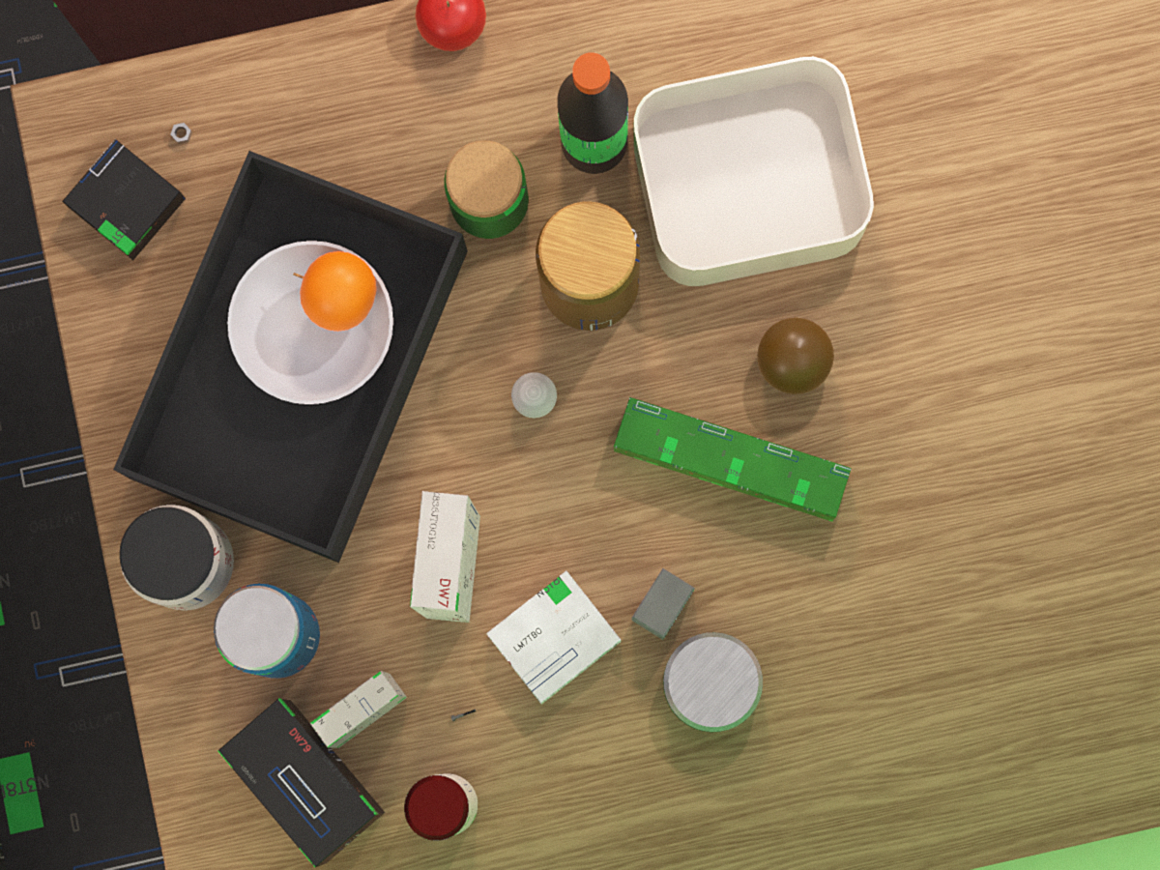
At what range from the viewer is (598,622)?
2.139 meters

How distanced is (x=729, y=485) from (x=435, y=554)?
29.8 centimetres

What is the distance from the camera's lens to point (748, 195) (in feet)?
7.249

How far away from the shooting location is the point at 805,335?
2131mm

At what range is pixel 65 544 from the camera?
9.671 ft

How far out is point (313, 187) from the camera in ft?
7.124

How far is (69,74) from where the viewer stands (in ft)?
7.341

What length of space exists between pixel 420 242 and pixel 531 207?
0.103 metres

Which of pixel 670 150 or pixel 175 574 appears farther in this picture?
pixel 670 150

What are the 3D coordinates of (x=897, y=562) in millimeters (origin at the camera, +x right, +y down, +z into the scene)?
(278, 111, 2169)

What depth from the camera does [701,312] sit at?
2200 millimetres

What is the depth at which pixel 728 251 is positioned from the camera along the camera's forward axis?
220.3cm

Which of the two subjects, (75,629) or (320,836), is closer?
(320,836)

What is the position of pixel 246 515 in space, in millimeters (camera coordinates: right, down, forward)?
(-294, 71, 2181)

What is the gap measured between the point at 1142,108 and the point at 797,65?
1.044 feet

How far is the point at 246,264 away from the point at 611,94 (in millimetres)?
385

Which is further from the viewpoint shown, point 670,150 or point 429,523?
point 670,150

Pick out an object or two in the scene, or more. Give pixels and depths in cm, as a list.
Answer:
- box (732, 459): 214.3 cm
- jar (266, 631): 203.5 cm
